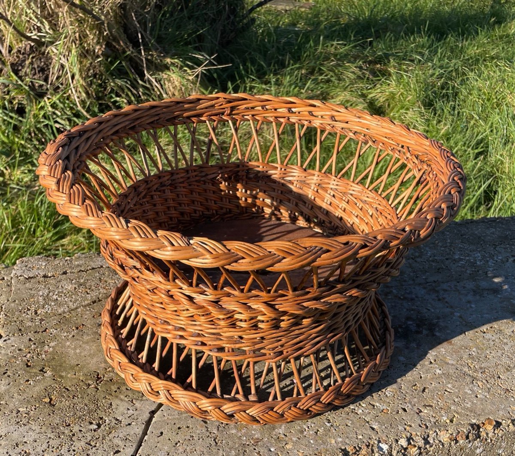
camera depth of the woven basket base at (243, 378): 95.4 cm
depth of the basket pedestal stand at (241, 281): 97.1 cm
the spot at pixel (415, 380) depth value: 96.1 cm
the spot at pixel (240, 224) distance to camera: 111.3 cm
